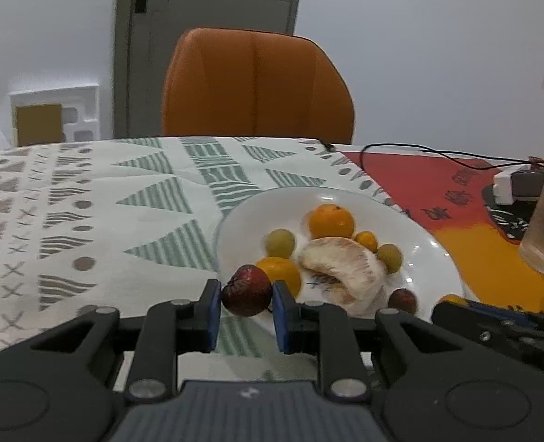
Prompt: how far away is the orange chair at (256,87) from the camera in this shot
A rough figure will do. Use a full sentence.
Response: In this image, the depth of the orange chair at (256,87) is roughly 77 centimeters.

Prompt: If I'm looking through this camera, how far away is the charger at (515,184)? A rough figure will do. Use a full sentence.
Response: Seen from the camera, the charger at (515,184) lies at a depth of 49 centimeters.

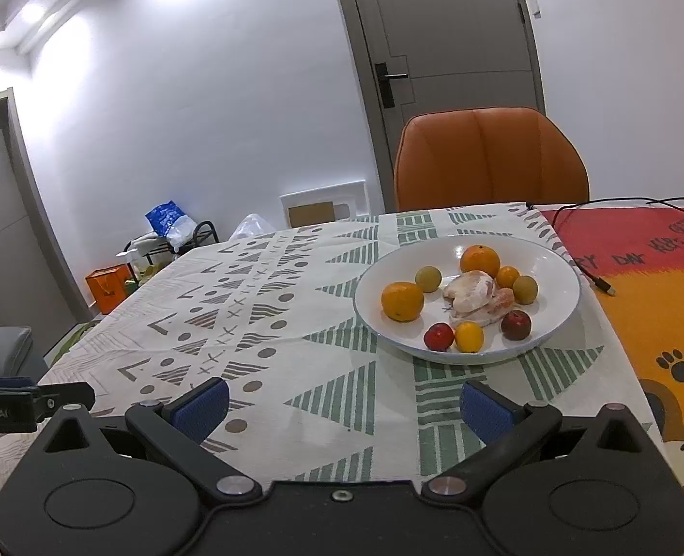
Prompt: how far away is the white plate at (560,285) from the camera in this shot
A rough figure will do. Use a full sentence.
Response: In this image, the depth of the white plate at (560,285) is roughly 29 centimeters.

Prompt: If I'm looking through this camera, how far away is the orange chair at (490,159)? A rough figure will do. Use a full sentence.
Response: Seen from the camera, the orange chair at (490,159) lies at a depth of 80 centimeters.

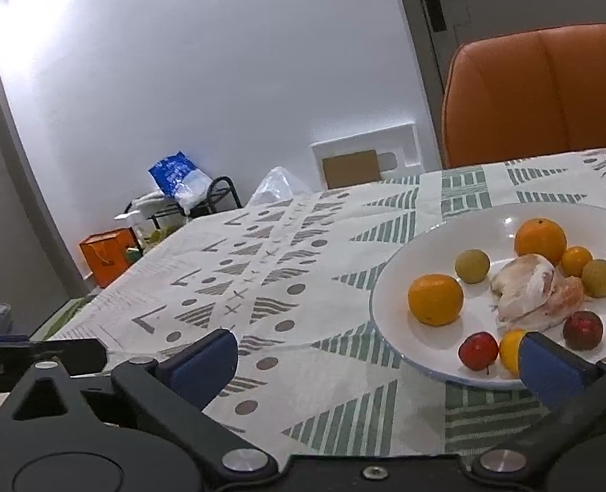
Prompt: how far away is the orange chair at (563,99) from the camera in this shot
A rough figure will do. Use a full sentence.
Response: In this image, the depth of the orange chair at (563,99) is roughly 69 centimeters.

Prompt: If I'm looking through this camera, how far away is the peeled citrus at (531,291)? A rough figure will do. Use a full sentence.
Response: Seen from the camera, the peeled citrus at (531,291) lies at a depth of 24 centimeters.

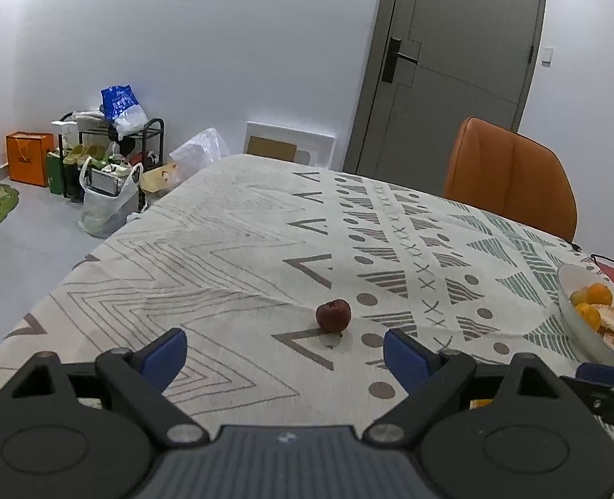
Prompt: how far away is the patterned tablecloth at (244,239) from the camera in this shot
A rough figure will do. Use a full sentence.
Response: In this image, the depth of the patterned tablecloth at (244,239) is roughly 32 centimeters.

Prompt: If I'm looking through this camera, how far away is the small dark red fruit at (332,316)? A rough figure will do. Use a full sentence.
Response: Seen from the camera, the small dark red fruit at (332,316) lies at a depth of 24 centimeters.

